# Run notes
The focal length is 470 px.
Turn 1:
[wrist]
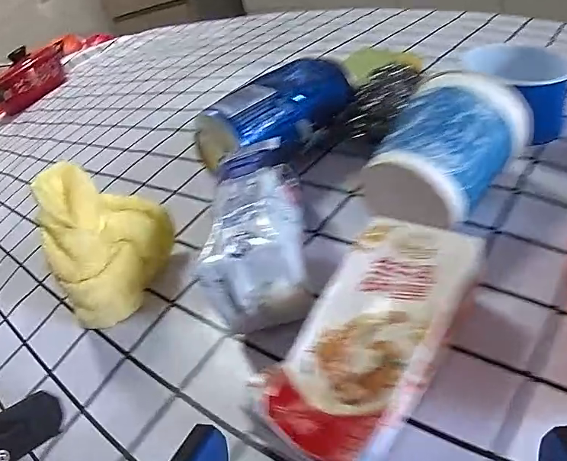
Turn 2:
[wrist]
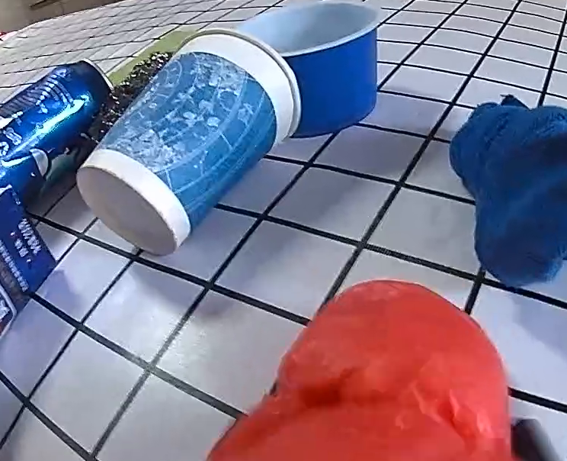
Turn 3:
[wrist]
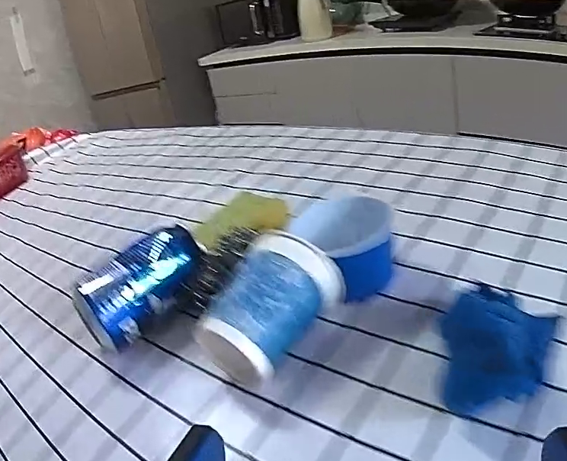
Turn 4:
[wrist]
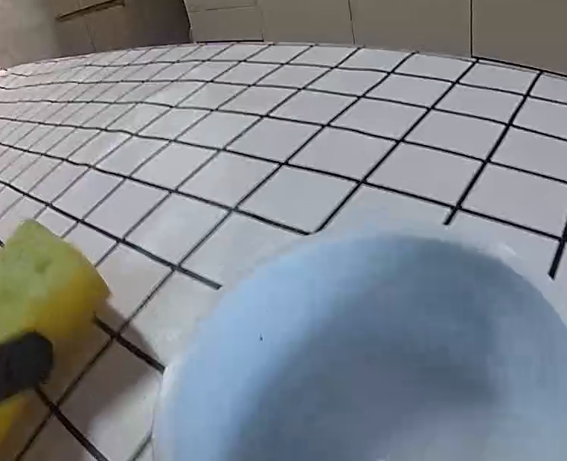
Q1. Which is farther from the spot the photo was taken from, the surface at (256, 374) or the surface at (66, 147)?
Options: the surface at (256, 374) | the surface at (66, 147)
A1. the surface at (66, 147)

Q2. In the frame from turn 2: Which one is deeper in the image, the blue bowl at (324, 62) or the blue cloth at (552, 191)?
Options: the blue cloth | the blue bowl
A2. the blue bowl

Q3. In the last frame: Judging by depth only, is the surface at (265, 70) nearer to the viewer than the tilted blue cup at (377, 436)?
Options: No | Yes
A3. No

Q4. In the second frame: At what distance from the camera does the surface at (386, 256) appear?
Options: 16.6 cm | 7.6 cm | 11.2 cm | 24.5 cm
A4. 16.6 cm

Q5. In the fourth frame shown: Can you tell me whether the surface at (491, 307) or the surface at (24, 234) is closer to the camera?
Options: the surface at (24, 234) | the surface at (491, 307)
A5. the surface at (491, 307)

